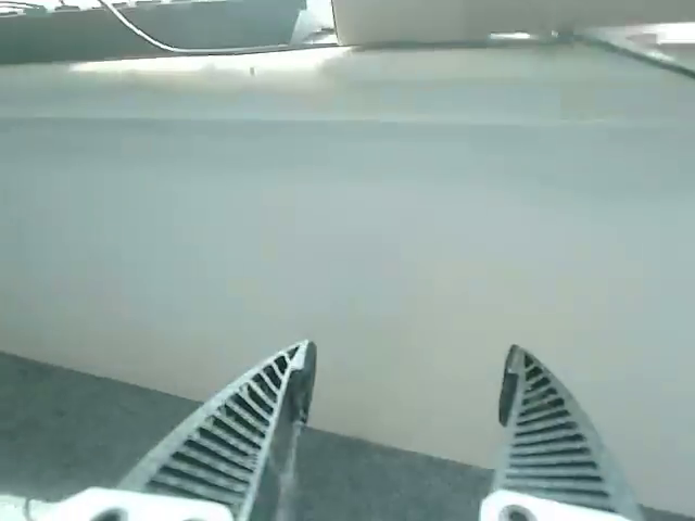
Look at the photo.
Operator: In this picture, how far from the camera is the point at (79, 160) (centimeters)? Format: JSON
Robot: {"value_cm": 32.1}
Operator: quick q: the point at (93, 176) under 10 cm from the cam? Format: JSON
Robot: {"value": false}
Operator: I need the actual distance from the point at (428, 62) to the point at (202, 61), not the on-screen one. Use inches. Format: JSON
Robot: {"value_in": 4.2}
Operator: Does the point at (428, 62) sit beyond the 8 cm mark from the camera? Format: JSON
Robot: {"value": true}
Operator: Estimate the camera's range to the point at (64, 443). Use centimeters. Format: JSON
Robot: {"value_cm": 37.9}
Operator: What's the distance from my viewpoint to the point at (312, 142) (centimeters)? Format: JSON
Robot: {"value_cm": 25.6}
